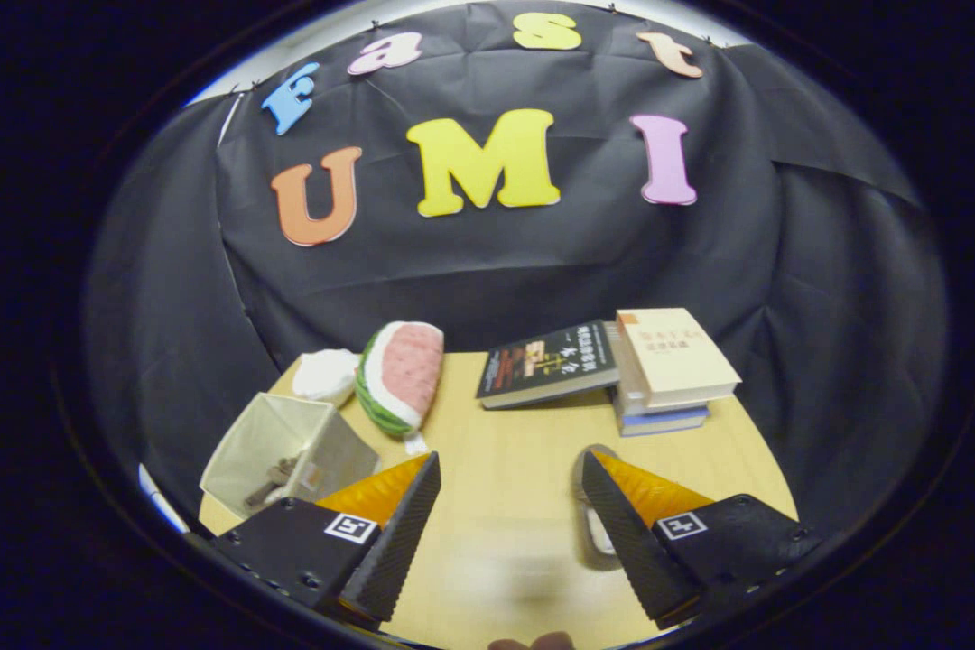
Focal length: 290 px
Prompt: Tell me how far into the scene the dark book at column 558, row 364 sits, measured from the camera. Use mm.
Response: Depth: 529 mm.

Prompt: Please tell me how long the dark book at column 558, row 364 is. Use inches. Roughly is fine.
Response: I make the dark book at column 558, row 364 about 10 in.

